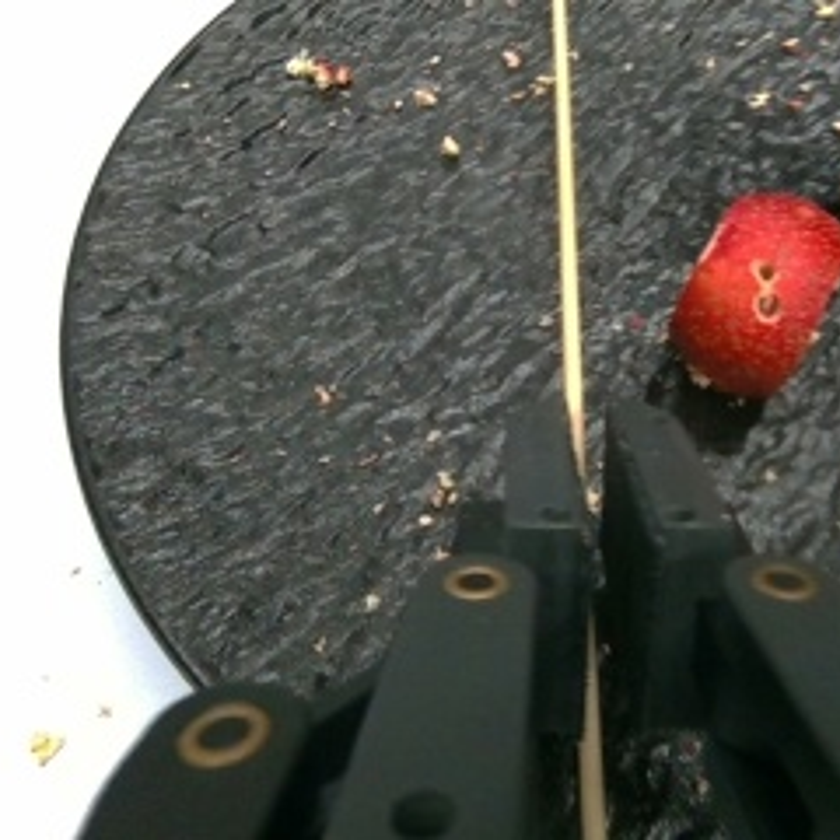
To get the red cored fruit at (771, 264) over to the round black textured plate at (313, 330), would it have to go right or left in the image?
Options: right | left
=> left
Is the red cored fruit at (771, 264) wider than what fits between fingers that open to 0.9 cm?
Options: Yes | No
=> Yes
